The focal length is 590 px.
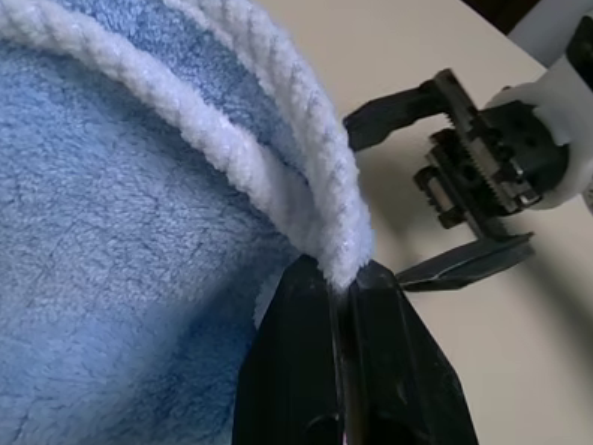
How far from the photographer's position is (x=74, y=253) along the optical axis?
0.426 ft

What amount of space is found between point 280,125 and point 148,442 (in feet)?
0.247

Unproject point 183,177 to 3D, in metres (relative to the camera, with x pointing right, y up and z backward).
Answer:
(-0.025, 0.010, -0.128)

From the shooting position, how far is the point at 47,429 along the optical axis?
5.01 inches

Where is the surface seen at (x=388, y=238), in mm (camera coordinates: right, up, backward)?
(58, -10, -378)

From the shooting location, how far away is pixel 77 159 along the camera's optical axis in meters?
0.126

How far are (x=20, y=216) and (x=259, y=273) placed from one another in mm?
53

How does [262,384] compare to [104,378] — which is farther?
[104,378]

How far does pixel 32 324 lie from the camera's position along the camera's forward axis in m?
0.128

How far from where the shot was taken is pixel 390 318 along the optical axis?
0.093 m

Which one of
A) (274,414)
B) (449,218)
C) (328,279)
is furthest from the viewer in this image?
(449,218)

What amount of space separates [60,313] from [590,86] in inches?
9.79

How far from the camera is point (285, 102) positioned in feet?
0.390

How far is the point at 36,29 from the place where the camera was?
0.112m

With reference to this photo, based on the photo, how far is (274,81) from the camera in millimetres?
120

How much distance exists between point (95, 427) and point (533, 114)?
0.262m

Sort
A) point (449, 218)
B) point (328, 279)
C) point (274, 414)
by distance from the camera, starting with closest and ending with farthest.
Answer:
point (274, 414) < point (328, 279) < point (449, 218)

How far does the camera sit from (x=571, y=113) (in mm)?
292

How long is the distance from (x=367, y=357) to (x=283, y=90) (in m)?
0.058

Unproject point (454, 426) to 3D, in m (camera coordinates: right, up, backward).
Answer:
(0.020, -0.026, -0.077)

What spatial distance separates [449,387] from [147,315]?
75 mm

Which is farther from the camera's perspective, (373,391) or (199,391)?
(199,391)
